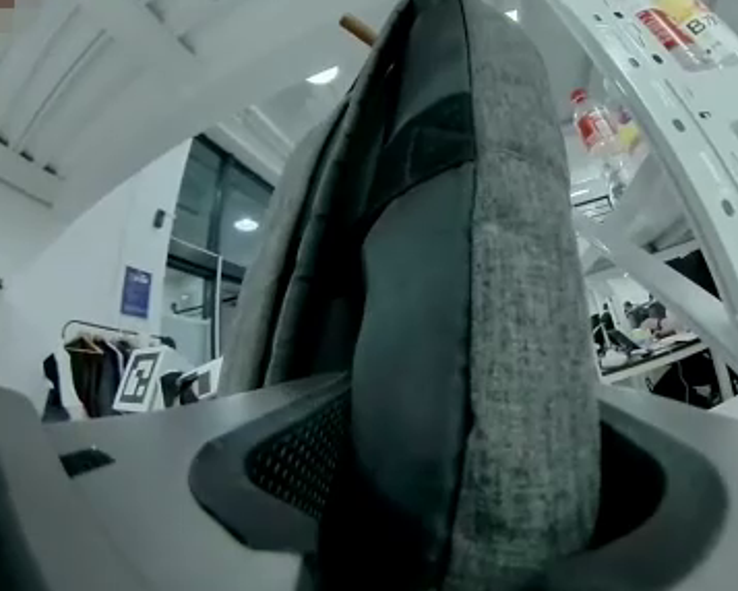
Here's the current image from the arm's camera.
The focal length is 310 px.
> How far does pixel (679, 89) lie from the point of view of this shot?
The depth is 94 millimetres.
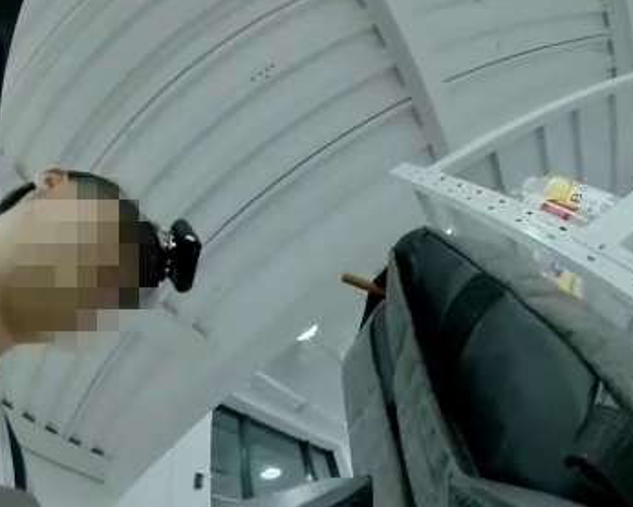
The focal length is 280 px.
> How far does pixel (593, 182) lie from the point of view of this shot?
The depth is 567 millimetres.
